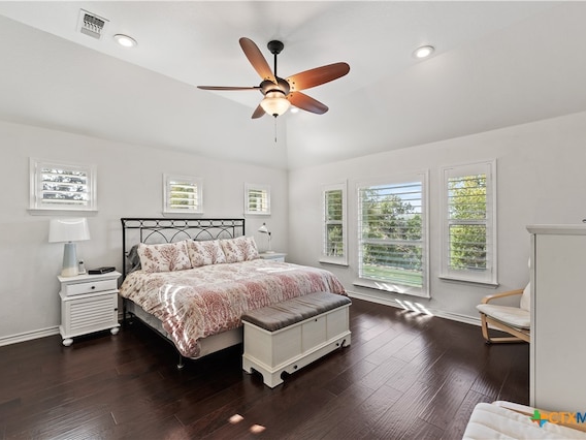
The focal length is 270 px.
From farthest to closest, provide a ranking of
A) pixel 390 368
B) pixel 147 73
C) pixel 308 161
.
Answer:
pixel 308 161 > pixel 147 73 > pixel 390 368

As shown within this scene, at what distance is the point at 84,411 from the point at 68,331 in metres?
1.49

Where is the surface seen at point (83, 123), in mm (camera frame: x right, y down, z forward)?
(-2730, -1253, 3508)

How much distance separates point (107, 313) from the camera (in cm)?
338

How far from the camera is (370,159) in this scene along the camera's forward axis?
16.1 feet

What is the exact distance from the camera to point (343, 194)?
531 cm

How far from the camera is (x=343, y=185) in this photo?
5.32 metres

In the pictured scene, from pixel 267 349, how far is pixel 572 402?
1.89 meters

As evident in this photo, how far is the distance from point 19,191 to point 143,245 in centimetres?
150

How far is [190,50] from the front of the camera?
2.74 metres

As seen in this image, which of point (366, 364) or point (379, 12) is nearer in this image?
point (379, 12)

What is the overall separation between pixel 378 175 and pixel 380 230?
0.97m

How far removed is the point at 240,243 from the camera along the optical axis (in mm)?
4760

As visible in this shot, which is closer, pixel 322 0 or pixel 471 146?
pixel 322 0

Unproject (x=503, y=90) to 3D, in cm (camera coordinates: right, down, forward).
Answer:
(237, -146, 313)

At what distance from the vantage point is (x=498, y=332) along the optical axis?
3.56 meters

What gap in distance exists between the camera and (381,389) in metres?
2.33

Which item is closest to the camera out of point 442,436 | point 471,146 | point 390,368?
point 442,436

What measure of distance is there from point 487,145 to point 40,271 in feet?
19.5

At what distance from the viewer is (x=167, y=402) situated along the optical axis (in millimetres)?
2133

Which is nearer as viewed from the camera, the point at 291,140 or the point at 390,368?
the point at 390,368

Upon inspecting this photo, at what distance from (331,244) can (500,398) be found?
358 centimetres

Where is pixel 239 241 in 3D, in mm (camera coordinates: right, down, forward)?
(-936, 371, 4795)
